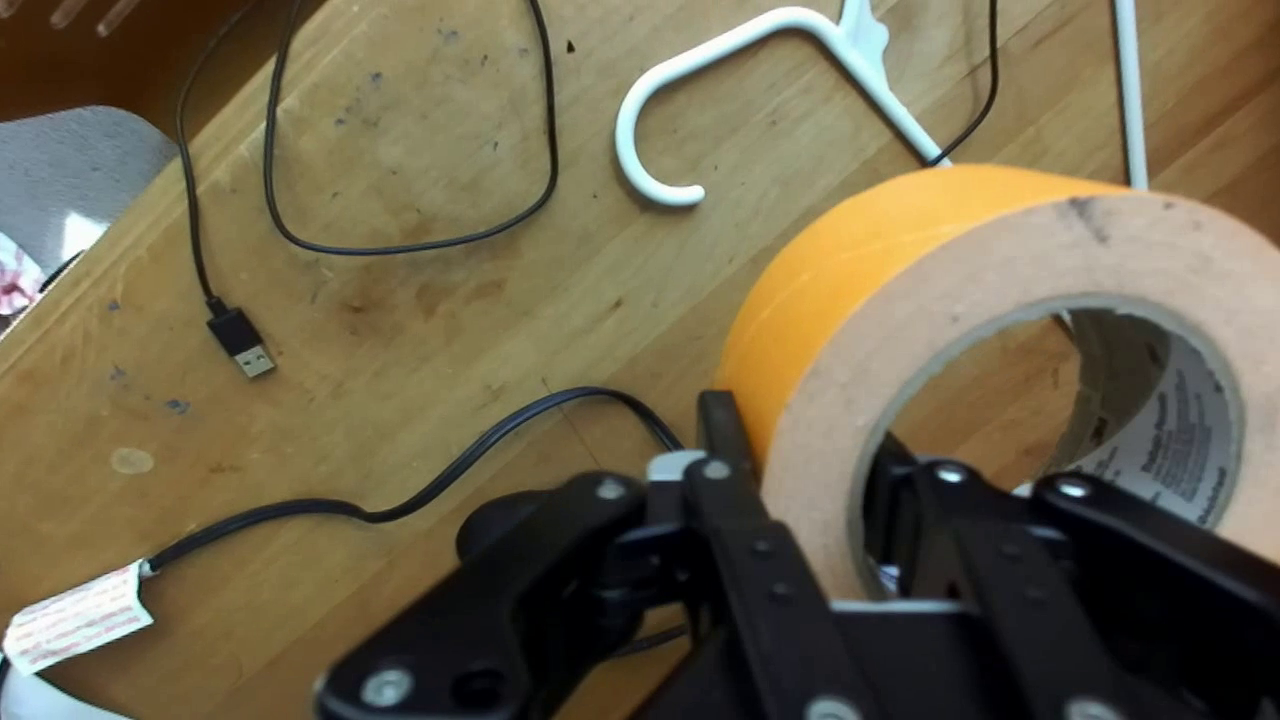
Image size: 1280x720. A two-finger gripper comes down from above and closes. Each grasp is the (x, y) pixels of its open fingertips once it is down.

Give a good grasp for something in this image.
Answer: [[496, 382], [519, 434]]

